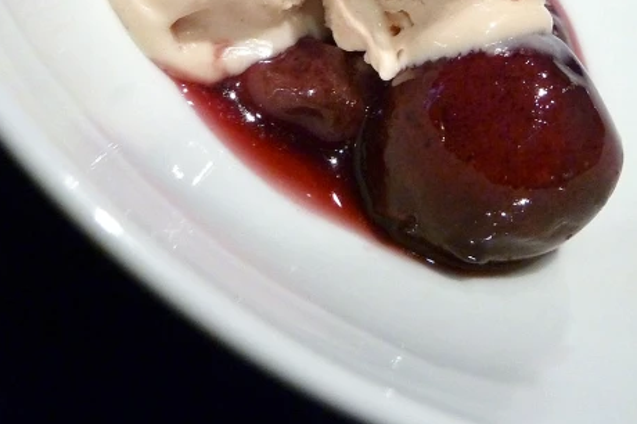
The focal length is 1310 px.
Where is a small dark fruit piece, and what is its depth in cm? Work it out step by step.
Location: (489, 155)
Opposite edges: (362, 194), (608, 119)
Size in pixels = √((608 - 362)² + (194 - 119)²) = 257 px
Physical size ≈ 2.8 cm
Distance from the camera = focal length · physical size / size in pixels = 1310 · 2.8 / 257 = 14.3 cm
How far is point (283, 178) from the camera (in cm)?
14.8
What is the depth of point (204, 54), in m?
0.151
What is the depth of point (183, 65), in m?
0.149
